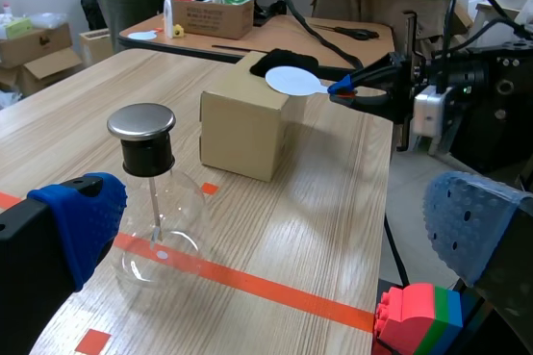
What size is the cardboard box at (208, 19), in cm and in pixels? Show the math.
Actual size ≈ 20.6 cm
Edge pixels: (173, 19), (252, 19)
Size in the image = 252 - 173 = 79 px
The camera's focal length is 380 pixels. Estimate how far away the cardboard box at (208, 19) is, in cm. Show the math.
Distance from the camera = focal length · actual size / size in the image = 380 · 20.6 / 79 = 99.1 cm
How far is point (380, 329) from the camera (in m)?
0.31
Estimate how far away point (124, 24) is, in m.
1.29
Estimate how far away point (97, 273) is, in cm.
35.0
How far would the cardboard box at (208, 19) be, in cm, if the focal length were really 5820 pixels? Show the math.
Distance from the camera = focal length · actual size / size in the image = 5820 · 20.6 / 79 = 1517.6 cm
